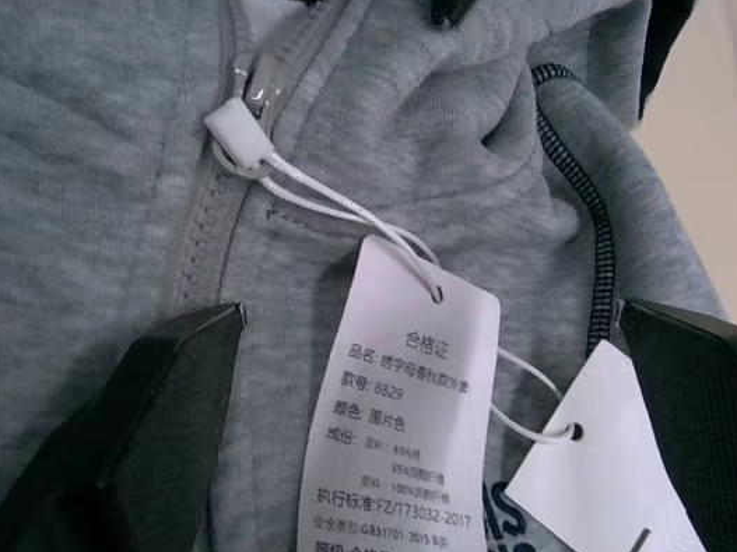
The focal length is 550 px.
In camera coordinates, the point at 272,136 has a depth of 10.3 cm.
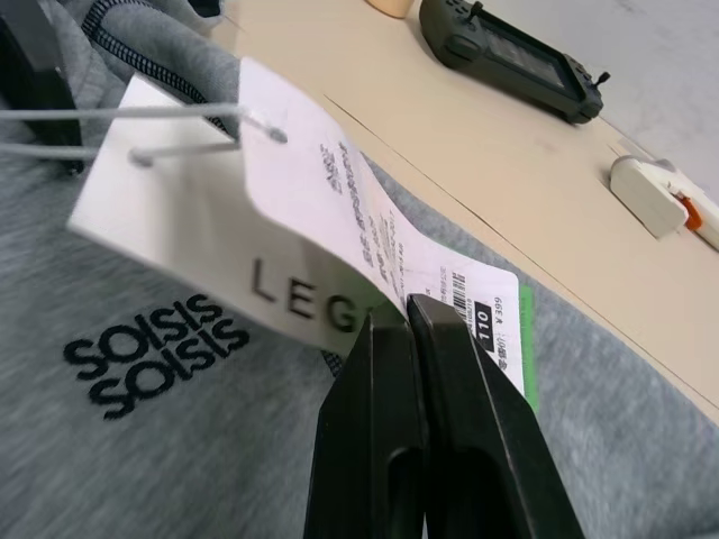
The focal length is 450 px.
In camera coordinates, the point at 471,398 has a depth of 6.4 cm.
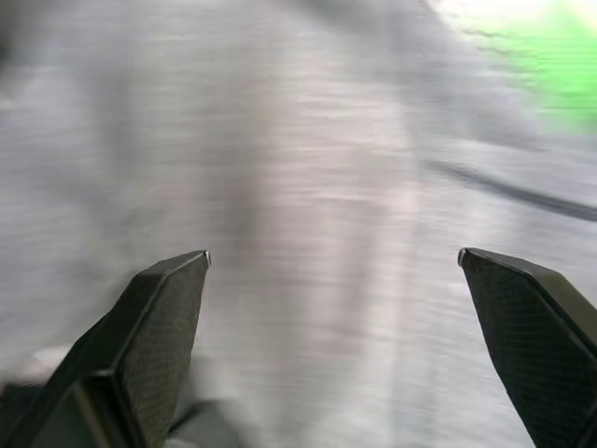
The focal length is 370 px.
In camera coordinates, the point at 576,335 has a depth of 6.0 cm.
